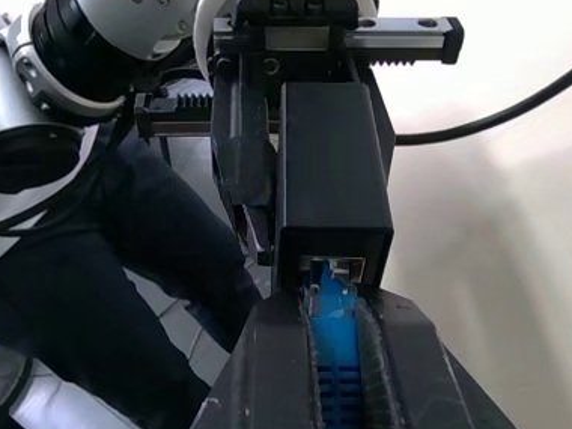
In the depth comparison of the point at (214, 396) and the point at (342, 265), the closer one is the point at (214, 396).
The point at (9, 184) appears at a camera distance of 12 in.
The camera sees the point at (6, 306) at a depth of 28 in.
